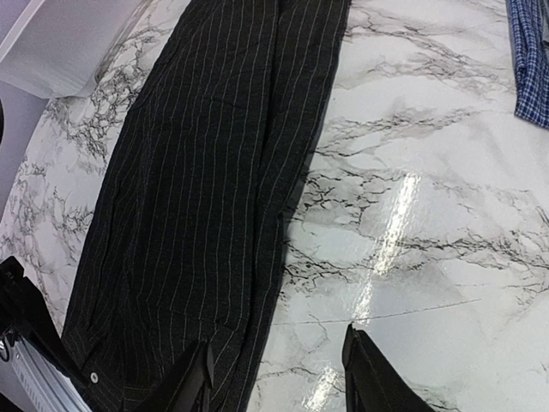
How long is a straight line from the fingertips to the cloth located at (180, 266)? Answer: About 16.3 cm.
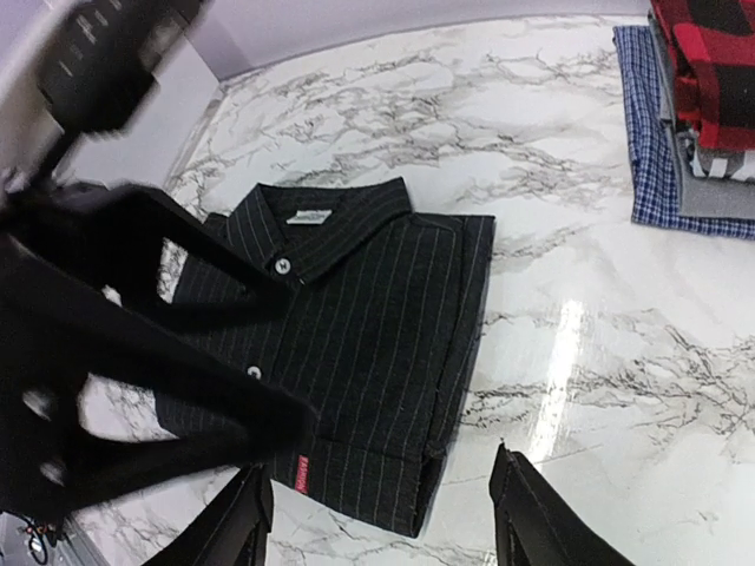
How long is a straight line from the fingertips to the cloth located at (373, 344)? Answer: About 15.5 cm.
